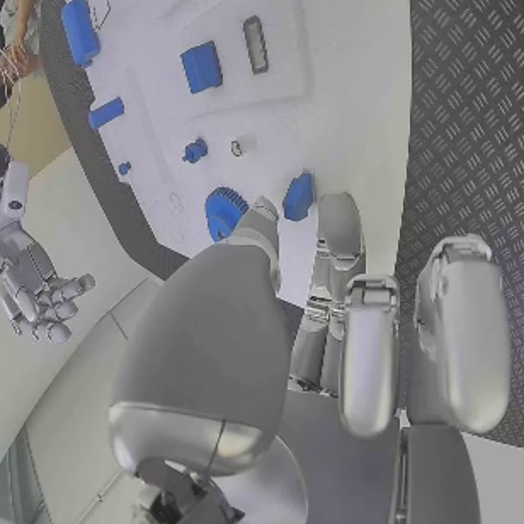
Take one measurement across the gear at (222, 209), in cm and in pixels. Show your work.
Actual span: about 3.9 cm
Edge pixels: (209, 230), (234, 191)
Apparent span = sqrt((234 - 209)^2 + (230 - 191)^2) = 46 px
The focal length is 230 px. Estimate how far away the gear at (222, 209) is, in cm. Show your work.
Depth = focal length * actual span / apparent span = 230 * 3.9 / 46 = 19.5 cm
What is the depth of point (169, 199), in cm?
26.7
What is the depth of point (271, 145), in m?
0.142
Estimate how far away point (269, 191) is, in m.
0.165
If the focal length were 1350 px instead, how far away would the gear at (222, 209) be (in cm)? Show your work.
Depth = focal length * actual span / apparent span = 1350 * 3.9 / 46 = 114.5 cm
